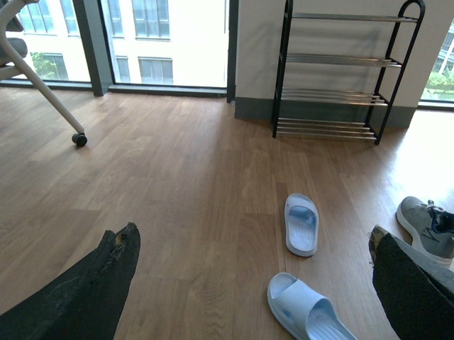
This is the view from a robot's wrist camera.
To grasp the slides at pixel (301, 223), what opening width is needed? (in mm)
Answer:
89 mm
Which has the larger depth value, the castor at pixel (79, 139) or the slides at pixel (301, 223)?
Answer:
I'd go with the castor.
